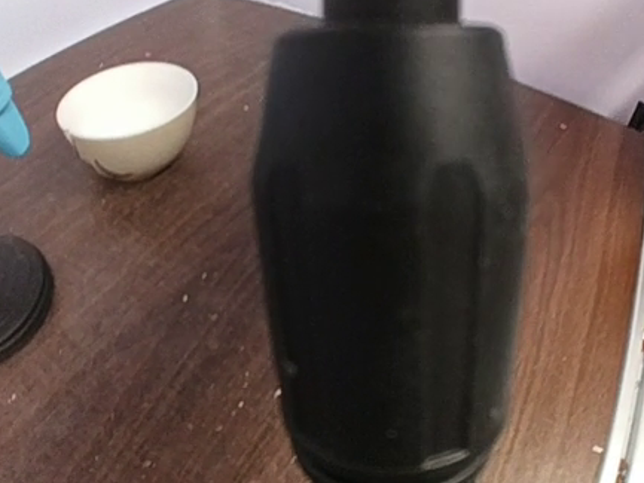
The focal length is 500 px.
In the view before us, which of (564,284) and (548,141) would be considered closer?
(564,284)

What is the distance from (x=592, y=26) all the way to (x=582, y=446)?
0.500 metres

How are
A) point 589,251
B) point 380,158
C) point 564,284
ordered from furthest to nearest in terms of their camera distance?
1. point 589,251
2. point 564,284
3. point 380,158

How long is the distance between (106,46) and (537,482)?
2.141 feet

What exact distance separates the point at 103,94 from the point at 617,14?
56.8 cm

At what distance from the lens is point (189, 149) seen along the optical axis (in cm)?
42.8

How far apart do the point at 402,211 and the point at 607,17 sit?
62.3 centimetres

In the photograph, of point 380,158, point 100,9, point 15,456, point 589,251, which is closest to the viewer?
point 380,158

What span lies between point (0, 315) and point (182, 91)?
226 mm

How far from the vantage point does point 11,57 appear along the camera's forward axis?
0.541 m

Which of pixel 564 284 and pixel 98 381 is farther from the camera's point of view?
pixel 564 284

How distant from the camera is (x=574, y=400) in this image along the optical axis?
0.883 ft

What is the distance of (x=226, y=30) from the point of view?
613mm

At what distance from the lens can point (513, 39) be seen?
1.904 ft

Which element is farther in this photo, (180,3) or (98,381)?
(180,3)

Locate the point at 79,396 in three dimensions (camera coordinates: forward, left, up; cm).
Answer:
(26.5, 14.5, -9.0)

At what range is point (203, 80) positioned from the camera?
20.35 inches

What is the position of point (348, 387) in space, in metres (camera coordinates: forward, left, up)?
(0.048, -0.002, -0.014)

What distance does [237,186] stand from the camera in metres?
0.396

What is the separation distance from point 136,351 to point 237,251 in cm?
10.1

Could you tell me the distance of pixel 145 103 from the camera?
1.365 ft

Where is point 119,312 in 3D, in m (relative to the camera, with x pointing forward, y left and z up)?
(0.308, 0.132, -0.046)

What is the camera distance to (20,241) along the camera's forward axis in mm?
324
